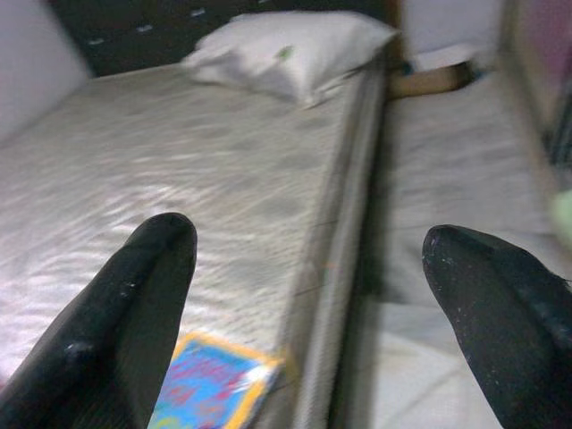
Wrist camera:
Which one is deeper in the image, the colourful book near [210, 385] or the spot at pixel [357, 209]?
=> the spot at pixel [357, 209]
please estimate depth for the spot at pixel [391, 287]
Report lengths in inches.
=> about 38.4 inches
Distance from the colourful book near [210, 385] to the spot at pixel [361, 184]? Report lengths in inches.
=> about 21.1 inches
